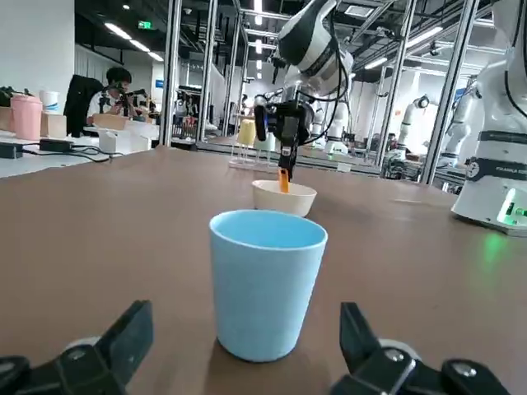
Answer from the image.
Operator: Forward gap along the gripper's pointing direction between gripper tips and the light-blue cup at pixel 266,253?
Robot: 26 millimeters more.
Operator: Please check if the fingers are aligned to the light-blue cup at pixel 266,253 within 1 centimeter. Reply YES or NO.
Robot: NO
